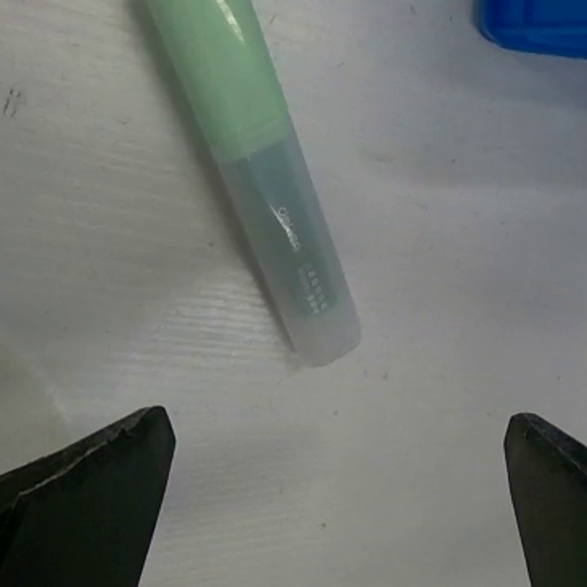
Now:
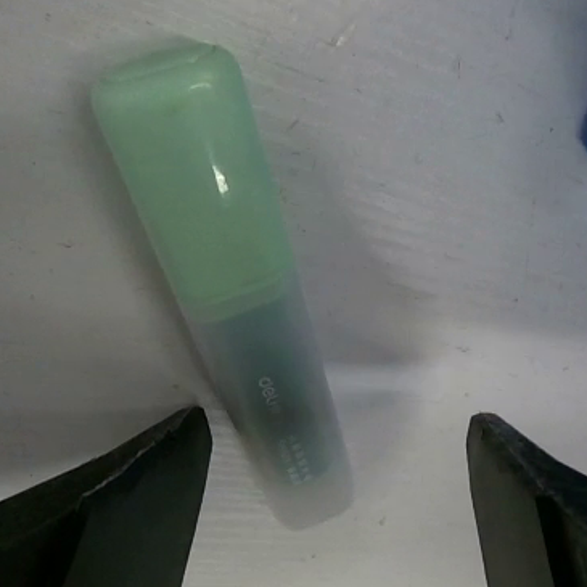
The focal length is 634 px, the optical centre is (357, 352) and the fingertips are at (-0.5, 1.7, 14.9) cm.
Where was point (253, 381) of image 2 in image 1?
[272, 214]
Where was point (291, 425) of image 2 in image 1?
[306, 254]
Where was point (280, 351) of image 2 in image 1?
[290, 188]
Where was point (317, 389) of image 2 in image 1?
[320, 227]
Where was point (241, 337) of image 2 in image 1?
[260, 172]
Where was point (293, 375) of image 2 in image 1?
[301, 212]
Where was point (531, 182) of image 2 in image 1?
[445, 60]
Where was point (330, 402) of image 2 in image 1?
[331, 241]
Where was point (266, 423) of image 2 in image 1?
[283, 255]
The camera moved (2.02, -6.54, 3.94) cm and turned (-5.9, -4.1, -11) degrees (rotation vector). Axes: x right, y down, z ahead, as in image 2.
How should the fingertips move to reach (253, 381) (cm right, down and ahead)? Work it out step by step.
Same point in image 1: (272, 214)
Lens distortion: small
Without the rotation = (272, 214) rotated by (5.9, 4.1, 11) degrees = (351, 135)
Parallax in y = 135 - 381 = -246 px
Pixels from centre = 135 - 352 = -217 px
Depth = (focal length * move down - pixels from centre * move ahead) / parallax = (634 * (-6.54) - (-217) * 3.94) / (-246) = (-4146.36 - (-854.98)) / (-246) = -3291.38 / (-246) = 13.4 cm
Right of the camera = (x - centre x) * depth / focal length = (253 - 357) * 13.4 / 634 = -2.2 cm
Down from the camera = (y - centre y) * depth / focal length = (381 - 352) * 13.4 / 634 = 0.6 cm
From the fingertips = (right, down, depth) - fingertips = (-2.2, 0.6, 13.4) - (-0.5, 1.7, 14.9) = (-1.7, -1.1, -1.5) cm
Between the fingers? no
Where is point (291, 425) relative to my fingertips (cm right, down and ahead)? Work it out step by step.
Same point in image 1: (306, 254)
Lens distortion: small
Without the rotation = (306, 254) rotated by (5.9, 4.1, 11) degrees = (377, 183)
Parallax in y = 183 - 425 = -242 px
Pixels from centre = 183 - 352 = -169 px
Depth = (focal length * move down - pixels from centre * move ahead) / parallax = (634 * (-6.54) - (-169) * 3.94) / (-242) = (-4146.36 - (-665.86)) / (-242) = -3480.5 / (-242) = 14.4 cm
Right of the camera = (x - centre x) * depth / focal length = (291 - 357) * 14.4 / 634 = -1.5 cm
Down from the camera = (y - centre y) * depth / focal length = (425 - 352) * 14.4 / 634 = 1.7 cm
From the fingertips = (right, down, depth) - fingertips = (-1.5, 1.7, 14.4) - (-0.5, 1.7, 14.9) = (-1.0, 0.0, -0.5) cm
Between the fingers? yes
